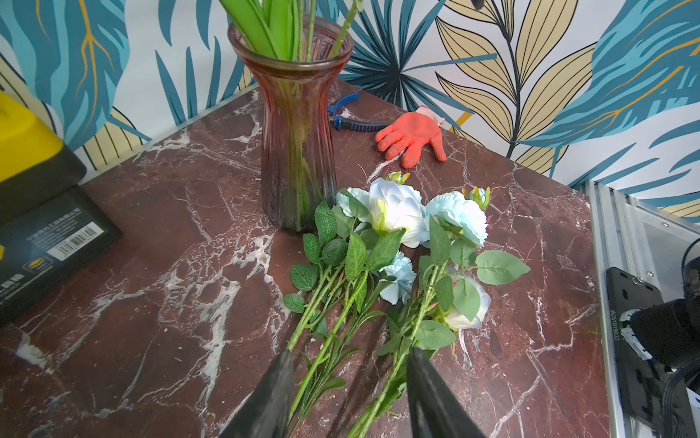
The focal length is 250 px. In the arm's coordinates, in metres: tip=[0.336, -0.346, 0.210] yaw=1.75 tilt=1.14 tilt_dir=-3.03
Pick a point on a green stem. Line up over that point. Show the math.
Green stem: pixel (358, 286)
Going straight down, the gripper lands at: (320, 399)
Offset right in the picture ≈ 0.033 m
Offset up in the picture ≈ 0.094 m
Picture right, in the arm's axes = (cos(yaw), sin(yaw)) = (cos(1.75), sin(1.75)) = (-0.178, 0.984)
Picture up, in the arm's axes = (-sin(yaw), cos(yaw)) = (-0.984, -0.178)
Move = offset right * picture right + offset up * picture up = 0.033 * (-0.178, 0.984) + 0.094 * (-0.984, -0.178) = (-0.098, 0.016) m
Goal = tip + move = (0.336, -0.346) + (-0.098, 0.016) = (0.238, -0.330) m
Distance to move = sqrt((-0.098)^2 + 0.016^2) = 0.099 m
Lined up before the move (within 0.02 m)? 0.099 >= 0.02, so no
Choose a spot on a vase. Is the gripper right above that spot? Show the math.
Vase: pixel (297, 165)
Going straight down, the gripper lands at: (320, 399)
Offset right in the picture ≈ -0.045 m
Offset up in the picture ≈ 0.186 m
Picture right, in the arm's axes = (cos(yaw), sin(yaw)) = (cos(1.75), sin(1.75)) = (-0.178, 0.984)
Picture up, in the arm's axes = (-sin(yaw), cos(yaw)) = (-0.984, -0.178)
Move = offset right * picture right + offset up * picture up = -0.045 * (-0.178, 0.984) + 0.186 * (-0.984, -0.178) = (-0.175, -0.077) m
Goal = tip + move = (0.336, -0.346) + (-0.175, -0.077) = (0.161, -0.423) m
Distance to move = sqrt((-0.175)^2 + (-0.077)^2) = 0.191 m
Lined up (within 0.02 m)? 0.191 >= 0.02, so no
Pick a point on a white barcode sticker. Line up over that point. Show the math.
White barcode sticker: pixel (78, 239)
Going straight down, the gripper lands at: (320, 399)
Offset right in the picture ≈ -0.267 m
Offset up in the picture ≈ 0.126 m
Picture right, in the arm's axes = (cos(yaw), sin(yaw)) = (cos(1.75), sin(1.75)) = (-0.178, 0.984)
Picture up, in the arm's axes = (-sin(yaw), cos(yaw)) = (-0.984, -0.178)
Move = offset right * picture right + offset up * picture up = -0.267 * (-0.178, 0.984) + 0.126 * (-0.984, -0.178) = (-0.076, -0.285) m
Goal = tip + move = (0.336, -0.346) + (-0.076, -0.285) = (0.260, -0.631) m
Distance to move = sqrt((-0.076)^2 + (-0.285)^2) = 0.295 m
Lined up before the move (within 0.02 m)? 0.295 >= 0.02, so no
